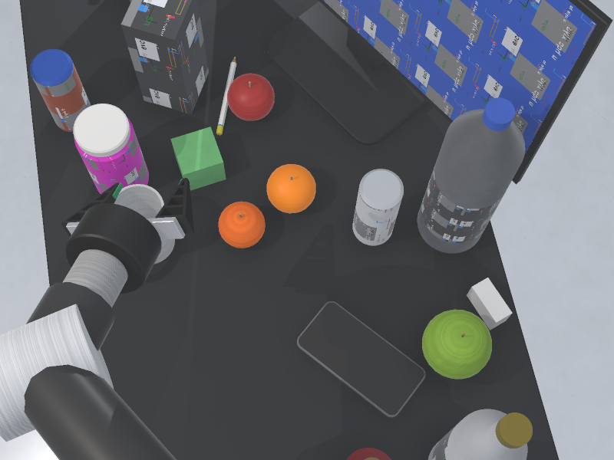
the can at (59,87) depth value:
114.4 cm
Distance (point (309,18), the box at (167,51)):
27.2 cm
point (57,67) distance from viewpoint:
114.3 cm
